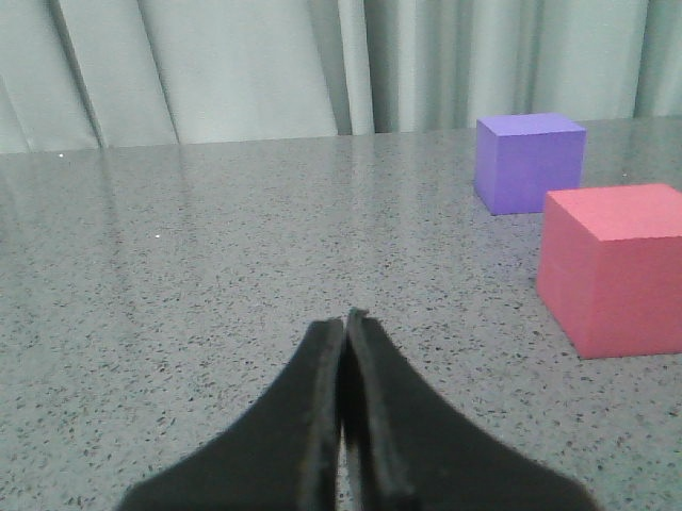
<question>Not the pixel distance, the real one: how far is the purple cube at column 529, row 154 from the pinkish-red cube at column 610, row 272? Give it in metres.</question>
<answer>0.165</answer>
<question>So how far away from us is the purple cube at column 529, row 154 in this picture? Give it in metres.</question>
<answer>0.364</answer>
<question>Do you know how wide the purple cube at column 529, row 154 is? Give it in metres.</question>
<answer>0.077</answer>
